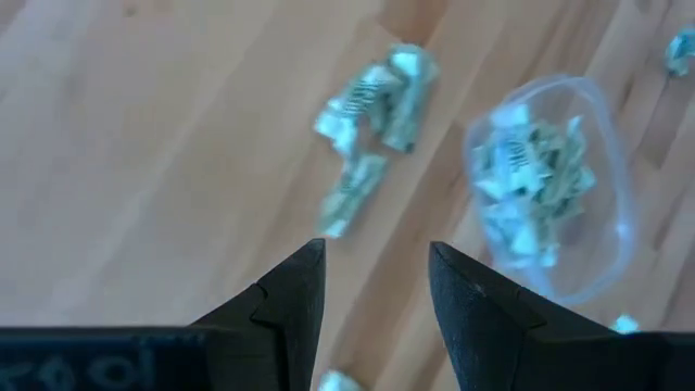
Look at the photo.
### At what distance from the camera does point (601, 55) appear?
approx. 12 inches

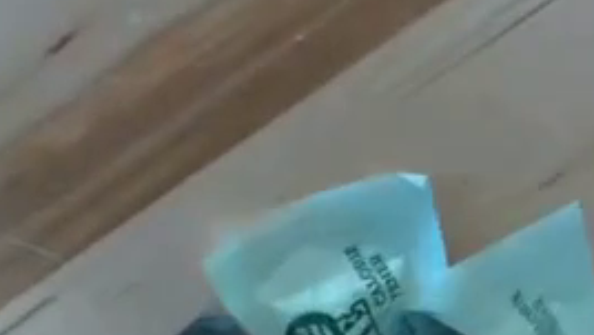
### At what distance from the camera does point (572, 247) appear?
approx. 4 inches

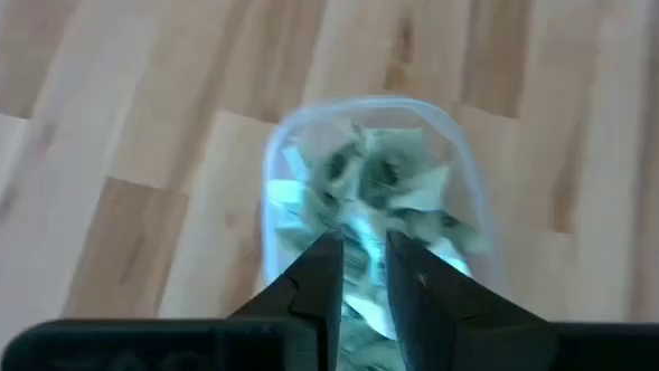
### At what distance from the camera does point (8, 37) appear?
approx. 7 inches

